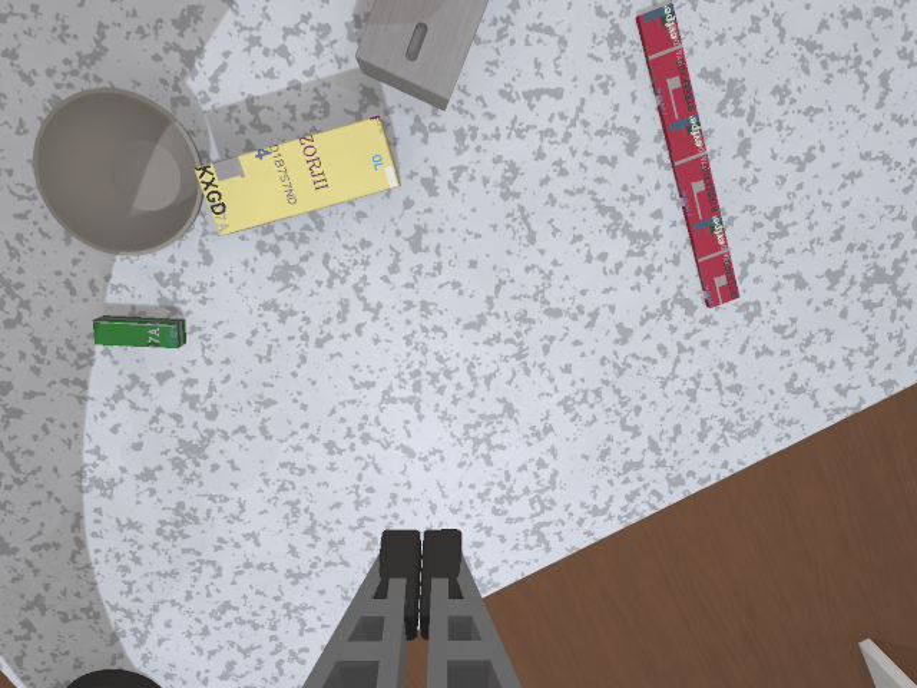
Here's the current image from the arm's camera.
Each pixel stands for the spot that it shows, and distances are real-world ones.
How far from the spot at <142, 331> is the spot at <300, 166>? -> About 15 cm
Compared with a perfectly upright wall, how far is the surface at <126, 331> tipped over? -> About 90 deg
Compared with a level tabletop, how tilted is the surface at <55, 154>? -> About 67 deg
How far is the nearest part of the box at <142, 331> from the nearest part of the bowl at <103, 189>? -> About 5 cm
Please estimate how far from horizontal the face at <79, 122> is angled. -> About 60 deg
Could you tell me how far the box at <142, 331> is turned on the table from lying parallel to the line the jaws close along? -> About 4 deg
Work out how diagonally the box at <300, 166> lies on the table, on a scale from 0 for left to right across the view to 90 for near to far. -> About 15 deg
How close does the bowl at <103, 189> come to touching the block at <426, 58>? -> About 10 cm
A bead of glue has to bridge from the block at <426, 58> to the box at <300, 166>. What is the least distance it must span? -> About 2 cm
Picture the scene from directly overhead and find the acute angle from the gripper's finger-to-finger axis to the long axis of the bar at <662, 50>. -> About 70 deg
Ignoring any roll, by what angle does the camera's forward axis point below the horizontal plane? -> About 75 deg
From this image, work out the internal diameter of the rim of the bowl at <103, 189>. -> About 9 cm
